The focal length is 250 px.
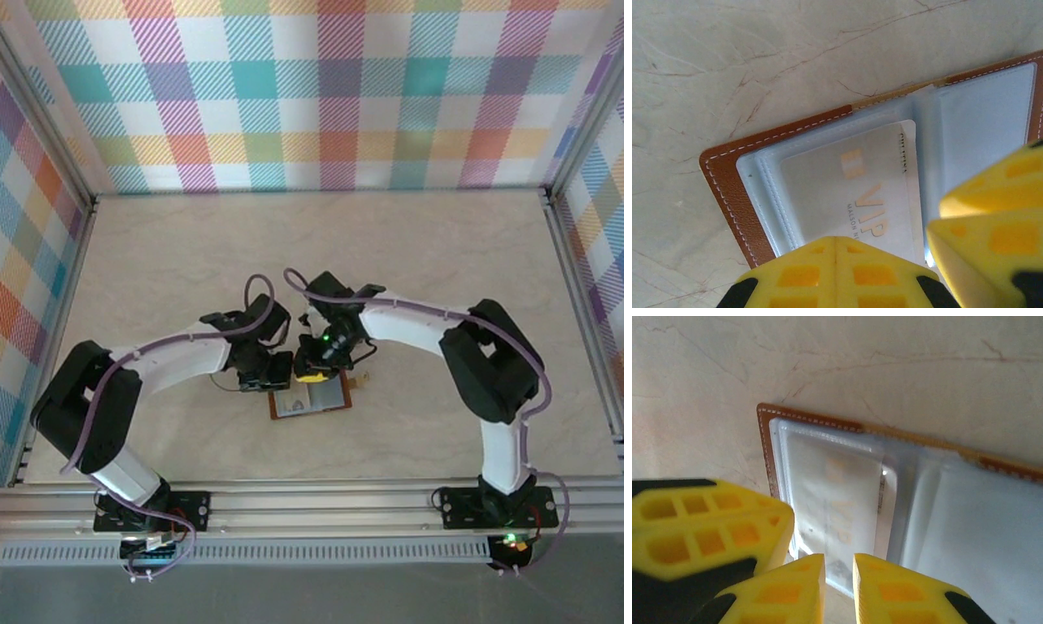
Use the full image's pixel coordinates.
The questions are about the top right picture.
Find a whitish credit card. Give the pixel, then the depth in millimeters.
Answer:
(850, 192), 105 millimeters

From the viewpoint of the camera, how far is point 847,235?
0.367 ft

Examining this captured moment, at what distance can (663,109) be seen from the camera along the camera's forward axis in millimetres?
80

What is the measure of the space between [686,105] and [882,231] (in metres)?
0.095

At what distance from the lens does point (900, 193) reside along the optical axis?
0.114 metres

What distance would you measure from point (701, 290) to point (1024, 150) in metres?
0.137

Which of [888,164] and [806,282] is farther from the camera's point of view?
[888,164]

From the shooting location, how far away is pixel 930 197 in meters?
0.123

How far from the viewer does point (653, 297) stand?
10.1 centimetres

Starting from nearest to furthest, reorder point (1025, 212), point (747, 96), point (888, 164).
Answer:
1. point (1025, 212)
2. point (747, 96)
3. point (888, 164)

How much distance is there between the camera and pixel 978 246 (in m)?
0.059

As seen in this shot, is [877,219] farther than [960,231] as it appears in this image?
Yes

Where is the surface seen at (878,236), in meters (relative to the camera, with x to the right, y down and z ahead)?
(0.021, 0.038, 0.118)

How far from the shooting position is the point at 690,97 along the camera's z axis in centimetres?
8.1

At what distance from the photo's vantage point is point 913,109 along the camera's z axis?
0.105 metres

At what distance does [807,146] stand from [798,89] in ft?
0.069

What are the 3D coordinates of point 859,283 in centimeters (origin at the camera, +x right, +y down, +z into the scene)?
(0.7, 3.6, 7.0)

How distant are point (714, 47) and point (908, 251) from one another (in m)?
0.123
